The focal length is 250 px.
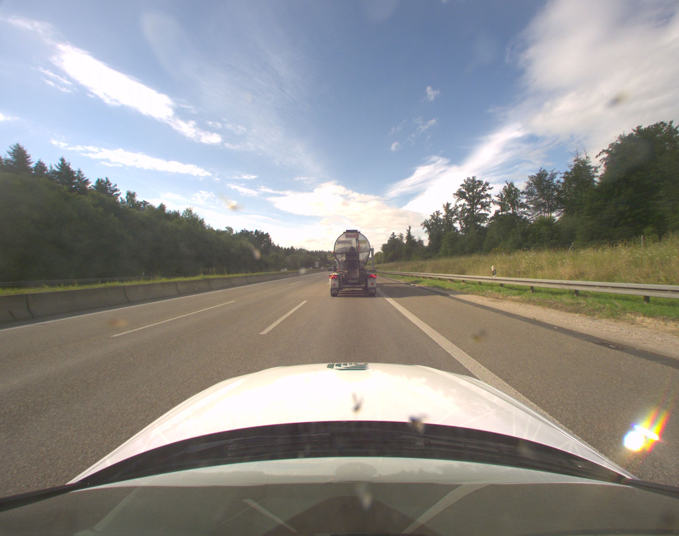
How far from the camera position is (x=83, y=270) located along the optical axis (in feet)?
102

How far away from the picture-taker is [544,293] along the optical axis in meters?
10.2

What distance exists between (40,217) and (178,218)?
40986 millimetres

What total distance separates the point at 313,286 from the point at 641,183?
4277cm

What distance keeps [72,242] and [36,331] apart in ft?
105

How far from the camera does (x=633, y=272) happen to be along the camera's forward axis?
9.53 meters

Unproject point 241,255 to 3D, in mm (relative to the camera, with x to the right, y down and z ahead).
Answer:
(-28839, -3190, 71240)

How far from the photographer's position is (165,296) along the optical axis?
14.1 meters

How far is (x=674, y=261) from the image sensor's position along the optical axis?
30.5 feet

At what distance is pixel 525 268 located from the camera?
15.0m

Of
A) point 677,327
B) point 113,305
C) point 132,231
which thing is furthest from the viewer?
point 132,231

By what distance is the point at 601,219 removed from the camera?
35.4 meters

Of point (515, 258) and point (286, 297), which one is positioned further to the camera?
point (515, 258)

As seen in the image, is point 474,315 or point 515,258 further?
point 515,258

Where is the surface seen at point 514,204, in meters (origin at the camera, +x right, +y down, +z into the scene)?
(46.22, -16.82, 69.17)

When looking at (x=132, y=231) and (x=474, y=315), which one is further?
(x=132, y=231)

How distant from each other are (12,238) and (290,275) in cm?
3024

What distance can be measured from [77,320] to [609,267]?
64.9 ft

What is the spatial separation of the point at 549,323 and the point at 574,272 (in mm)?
7353

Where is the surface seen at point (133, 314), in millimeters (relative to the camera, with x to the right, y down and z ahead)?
(-7283, 1642, 8772)

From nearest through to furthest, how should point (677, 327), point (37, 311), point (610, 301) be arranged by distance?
point (677, 327) → point (610, 301) → point (37, 311)

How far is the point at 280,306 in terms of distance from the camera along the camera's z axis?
33.8 feet

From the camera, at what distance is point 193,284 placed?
55.5ft
